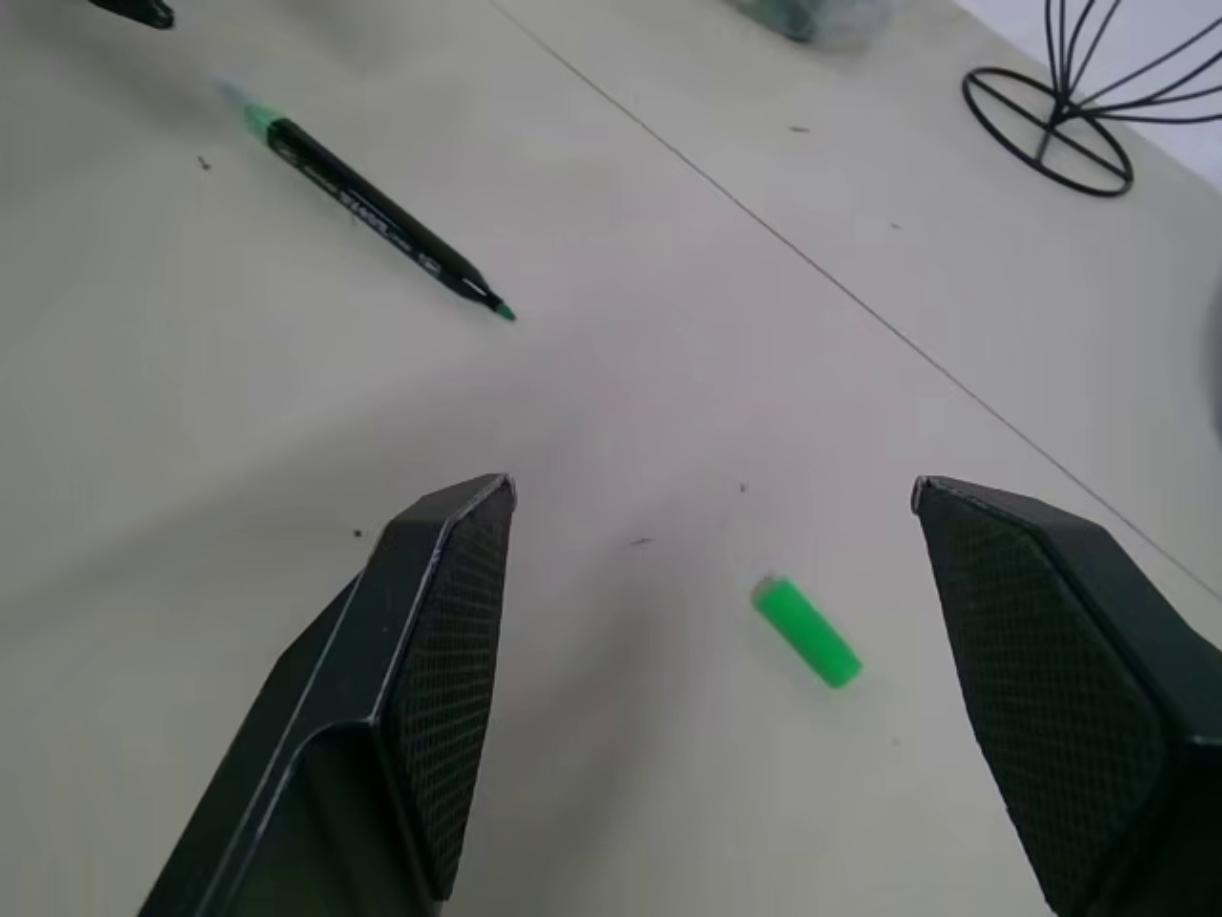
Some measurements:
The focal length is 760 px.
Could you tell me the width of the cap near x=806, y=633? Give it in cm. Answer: 1.4 cm
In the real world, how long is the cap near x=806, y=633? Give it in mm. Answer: 38 mm.
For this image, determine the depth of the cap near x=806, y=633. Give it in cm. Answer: It's about 21.9 cm away.
